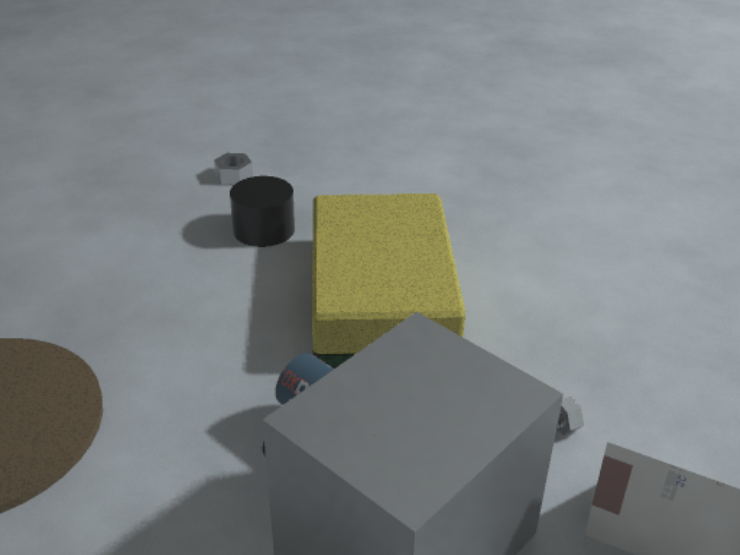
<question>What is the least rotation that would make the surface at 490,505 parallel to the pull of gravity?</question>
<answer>about 0°</answer>
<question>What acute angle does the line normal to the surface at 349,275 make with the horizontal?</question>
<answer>about 90°</answer>
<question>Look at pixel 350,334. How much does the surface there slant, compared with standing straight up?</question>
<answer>about 0°</answer>
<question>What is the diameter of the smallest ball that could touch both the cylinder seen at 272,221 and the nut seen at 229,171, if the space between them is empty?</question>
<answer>about 3.3 cm</answer>
